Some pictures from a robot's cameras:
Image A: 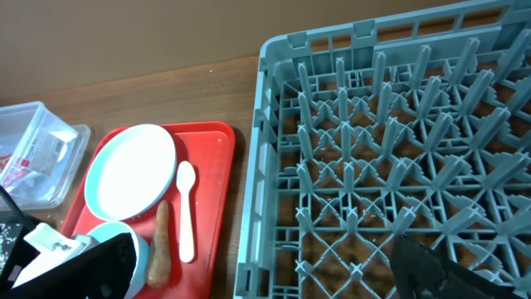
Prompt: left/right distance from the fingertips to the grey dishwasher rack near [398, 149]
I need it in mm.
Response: right 187

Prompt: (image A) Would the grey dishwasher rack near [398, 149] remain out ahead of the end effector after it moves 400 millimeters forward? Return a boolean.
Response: false

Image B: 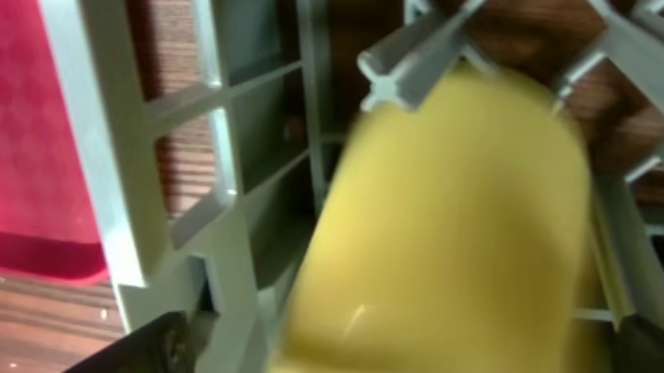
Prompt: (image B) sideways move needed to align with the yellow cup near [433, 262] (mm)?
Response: right 6

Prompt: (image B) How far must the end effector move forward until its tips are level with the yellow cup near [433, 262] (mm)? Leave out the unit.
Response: 18

